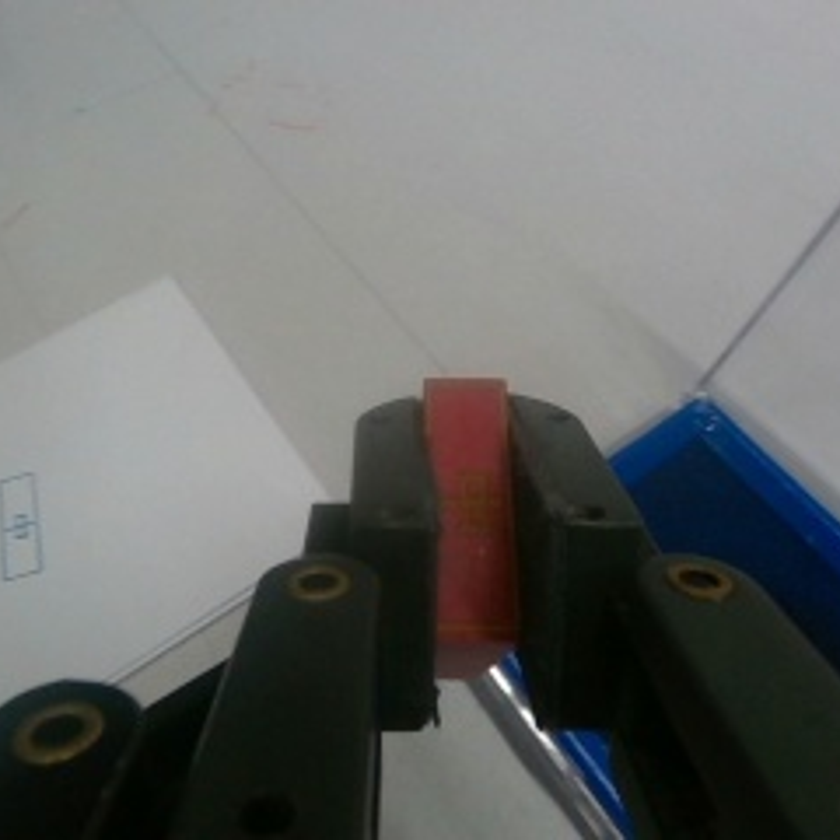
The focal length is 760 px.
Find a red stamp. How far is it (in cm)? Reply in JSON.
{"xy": [467, 509], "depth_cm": 9.4}
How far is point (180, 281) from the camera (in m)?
0.241
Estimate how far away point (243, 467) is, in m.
0.204
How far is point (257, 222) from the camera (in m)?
0.253
